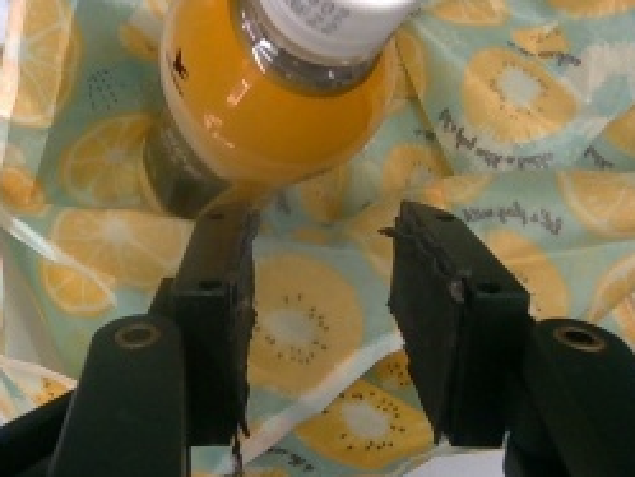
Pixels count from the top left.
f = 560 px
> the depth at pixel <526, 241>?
about 202 mm
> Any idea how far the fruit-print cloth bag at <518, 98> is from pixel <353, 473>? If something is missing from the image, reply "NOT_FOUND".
about 159 mm
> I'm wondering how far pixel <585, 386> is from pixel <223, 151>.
about 95 mm
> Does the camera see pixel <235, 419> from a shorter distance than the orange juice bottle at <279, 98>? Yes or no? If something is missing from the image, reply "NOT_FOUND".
yes
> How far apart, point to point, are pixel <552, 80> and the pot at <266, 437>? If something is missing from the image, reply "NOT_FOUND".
NOT_FOUND
